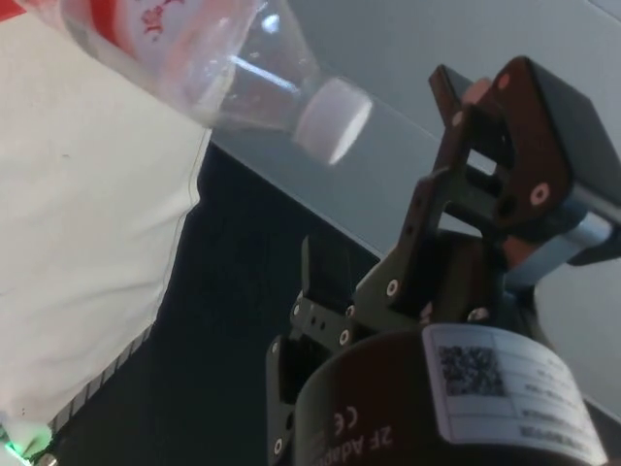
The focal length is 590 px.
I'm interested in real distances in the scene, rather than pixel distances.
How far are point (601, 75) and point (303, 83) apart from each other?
0.96 meters

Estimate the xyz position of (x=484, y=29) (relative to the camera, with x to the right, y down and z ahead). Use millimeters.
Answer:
(305, -380, 1056)

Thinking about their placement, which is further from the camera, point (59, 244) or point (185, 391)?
point (185, 391)

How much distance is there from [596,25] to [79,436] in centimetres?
114.6

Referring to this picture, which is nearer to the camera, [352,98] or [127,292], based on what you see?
[352,98]

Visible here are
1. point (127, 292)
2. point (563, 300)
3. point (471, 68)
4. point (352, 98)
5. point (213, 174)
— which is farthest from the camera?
point (213, 174)

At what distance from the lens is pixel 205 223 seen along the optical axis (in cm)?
135.1

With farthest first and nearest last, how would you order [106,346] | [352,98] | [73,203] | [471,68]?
[471,68] → [106,346] → [73,203] → [352,98]

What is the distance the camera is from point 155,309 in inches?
44.03

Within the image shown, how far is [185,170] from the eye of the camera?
80.6 cm

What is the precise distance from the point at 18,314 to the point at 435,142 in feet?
2.88

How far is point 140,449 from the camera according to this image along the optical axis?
110.6 centimetres

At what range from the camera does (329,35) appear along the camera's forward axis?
1.19 meters

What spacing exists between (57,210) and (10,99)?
0.554 feet

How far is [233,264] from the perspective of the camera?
1327mm

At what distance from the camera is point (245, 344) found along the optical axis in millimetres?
1252

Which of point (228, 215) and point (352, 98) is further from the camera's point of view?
point (228, 215)

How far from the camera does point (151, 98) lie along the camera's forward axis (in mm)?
600

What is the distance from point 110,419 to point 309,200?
26.92 inches

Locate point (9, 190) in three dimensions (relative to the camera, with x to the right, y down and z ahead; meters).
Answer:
(-0.245, -0.043, 0.481)

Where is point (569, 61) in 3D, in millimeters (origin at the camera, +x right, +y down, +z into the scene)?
(443, -315, 1030)

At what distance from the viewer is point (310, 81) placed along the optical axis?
0.760 ft

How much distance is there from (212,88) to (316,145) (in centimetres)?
4.6
